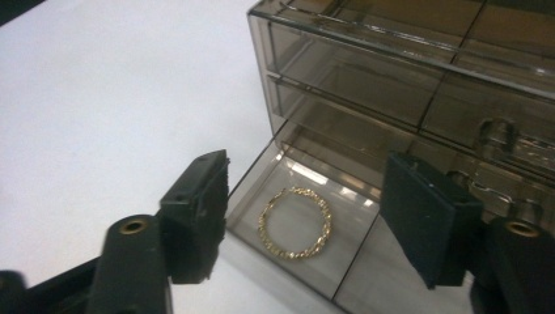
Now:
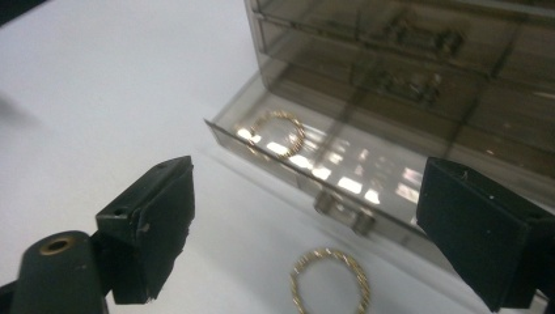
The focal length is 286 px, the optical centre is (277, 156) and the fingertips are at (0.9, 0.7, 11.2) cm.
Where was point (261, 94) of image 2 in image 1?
[273, 159]
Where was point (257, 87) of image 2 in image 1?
[269, 153]
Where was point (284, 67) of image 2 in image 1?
[296, 128]
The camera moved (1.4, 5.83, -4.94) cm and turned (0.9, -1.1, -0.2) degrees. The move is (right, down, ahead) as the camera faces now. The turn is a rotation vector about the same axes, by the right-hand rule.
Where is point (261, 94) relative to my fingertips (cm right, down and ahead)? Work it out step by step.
Match in image 1: (273, 159)
Lens distortion: small
With the camera's turn undone = (273, 159) rotated by (-0.9, 1.1, 0.2) degrees = (278, 163)
Parallax in y = 163 − 94 = 69 px
Pixels from centre = 163 − 156 = 7 px
Depth = (focal length × move down − pixels from centre × move ahead) ÷ parallax = (286 × 5.83 − 7 × (-4.94)) ÷ 69 = (1667.38 − (-34.58)) ÷ 69 = 1701.96 ÷ 69 = 24.7 cm
Right of the camera = (x − centre x) × depth ÷ focal length = (261 − 277) × 24.7 ÷ 286 = -1.4 cm
Down from the camera = (y − centre y) × depth ÷ focal length = (94 − 156) × 24.7 ÷ 286 = -5.4 cm
Offset = (right, down, depth) − fingertips = (-1.4, -5.4, 24.7) − (0.9, 0.7, 11.2) = (-2.3, -6.1, 13.5) cm
Would closing now pinch that exact spot? no
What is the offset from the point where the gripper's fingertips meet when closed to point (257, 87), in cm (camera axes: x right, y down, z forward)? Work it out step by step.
Match in image 1: (269, 153)
Lens distortion: small
With the camera's turn undone = (269, 153) rotated by (-0.9, 1.1, 0.2) degrees = (274, 157)
Parallax in y = 157 − 87 = 70 px
Pixels from centre = 157 − 156 = 1 px
Depth = (focal length × move down − pixels from centre × move ahead) ÷ parallax = (286 × 5.83 − 1 × (-4.94)) ÷ 70 = (1667.38 − (-4.94)) ÷ 70 = 1672.32 ÷ 70 = 23.9 cm
Right of the camera = (x − centre x) × depth ÷ focal length = (257 − 277) × 23.9 ÷ 286 = -1.7 cm
Down from the camera = (y − centre y) × depth ÷ focal length = (87 − 156) × 23.9 ÷ 286 = -5.8 cm
Offset = (right, down, depth) − fingertips = (-1.7, -5.8, 23.9) − (0.9, 0.7, 11.2) = (-2.6, -6.5, 12.7) cm
Would closing now pinch that exact spot? no
